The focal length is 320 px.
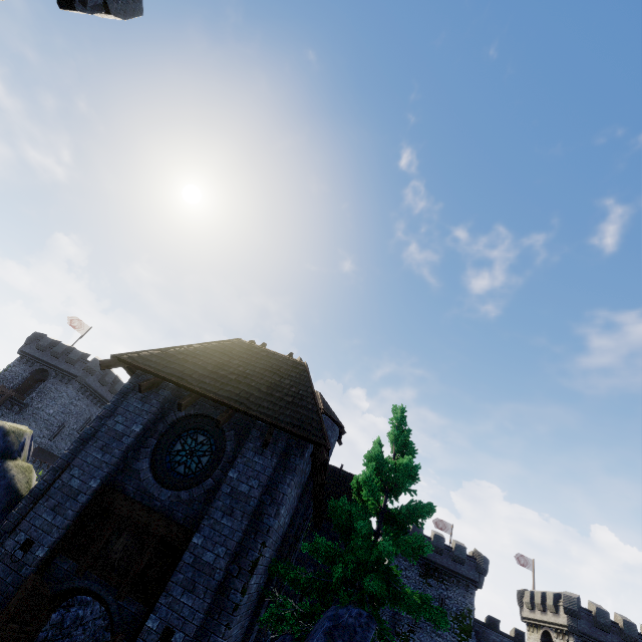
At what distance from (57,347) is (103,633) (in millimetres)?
39655

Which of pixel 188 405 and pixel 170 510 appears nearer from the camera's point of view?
pixel 170 510

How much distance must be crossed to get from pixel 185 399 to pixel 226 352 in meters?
2.93

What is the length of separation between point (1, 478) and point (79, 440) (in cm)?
187

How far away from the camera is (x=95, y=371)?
130ft

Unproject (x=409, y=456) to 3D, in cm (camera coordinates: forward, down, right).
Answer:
(1094, 463, 302)

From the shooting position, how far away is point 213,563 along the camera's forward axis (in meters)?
7.02

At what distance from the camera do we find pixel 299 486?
9.73 meters

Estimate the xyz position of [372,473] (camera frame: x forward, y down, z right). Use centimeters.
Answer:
(1062, 506, 171)

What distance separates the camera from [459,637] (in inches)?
1324

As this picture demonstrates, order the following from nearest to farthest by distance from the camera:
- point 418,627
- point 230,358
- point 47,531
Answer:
point 47,531
point 230,358
point 418,627

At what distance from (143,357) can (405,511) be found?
9.70 m

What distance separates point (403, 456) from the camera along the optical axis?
11766 mm

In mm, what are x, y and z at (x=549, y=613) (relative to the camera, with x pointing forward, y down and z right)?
(37594, 34246, 26727)

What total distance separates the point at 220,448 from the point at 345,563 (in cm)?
459

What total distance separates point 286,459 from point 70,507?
516cm

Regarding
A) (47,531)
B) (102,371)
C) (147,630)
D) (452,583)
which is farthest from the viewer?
(102,371)

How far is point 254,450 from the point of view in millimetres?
8508

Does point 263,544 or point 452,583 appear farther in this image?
point 452,583

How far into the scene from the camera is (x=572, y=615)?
113 feet

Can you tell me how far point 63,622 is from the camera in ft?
25.8

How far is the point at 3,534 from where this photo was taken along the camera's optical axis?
7.44 meters
